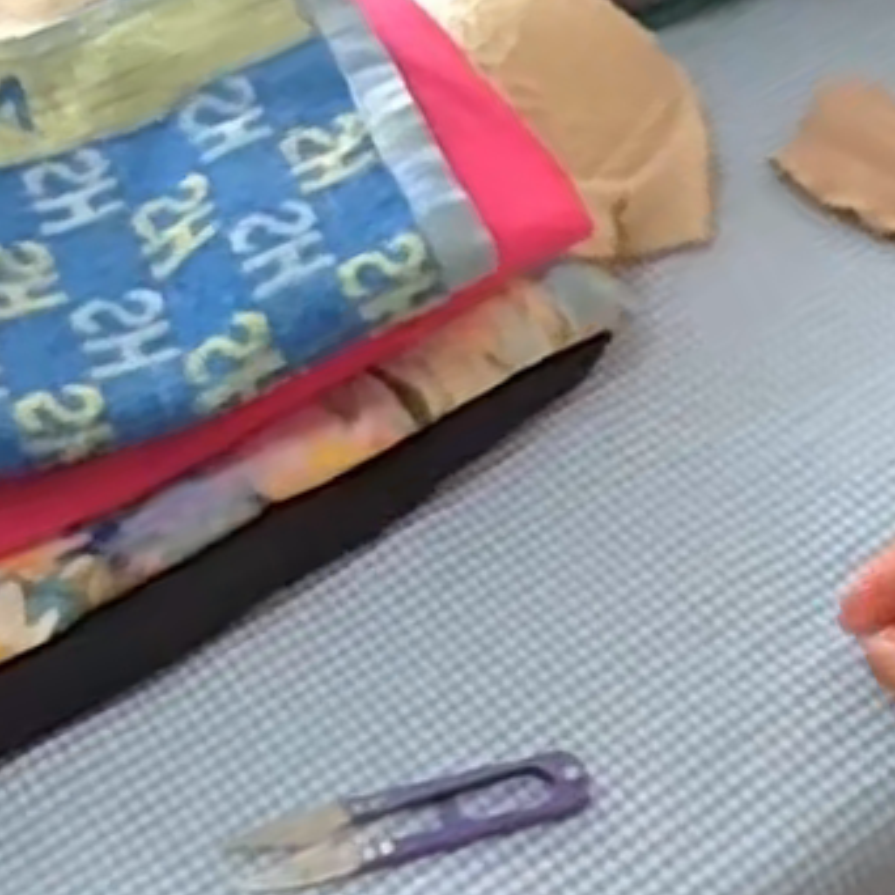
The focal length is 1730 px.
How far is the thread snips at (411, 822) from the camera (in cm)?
49.4
